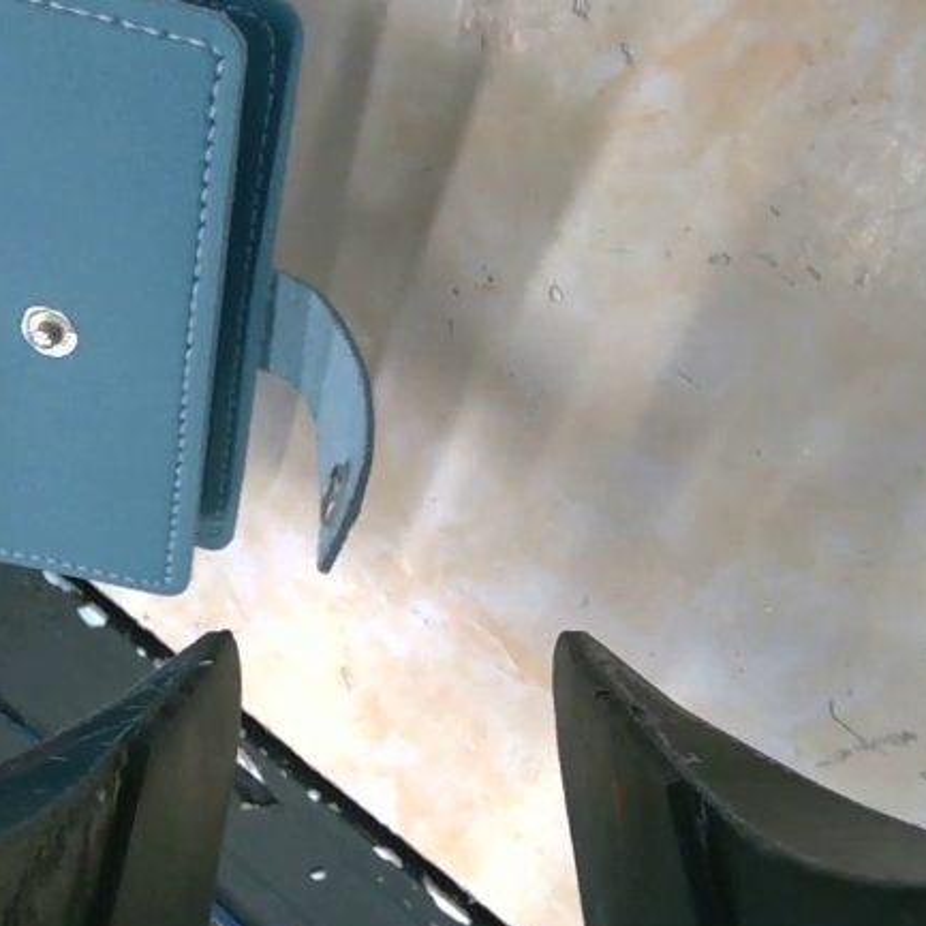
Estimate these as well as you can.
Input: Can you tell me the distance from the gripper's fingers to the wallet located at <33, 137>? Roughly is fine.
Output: approximately 9 cm
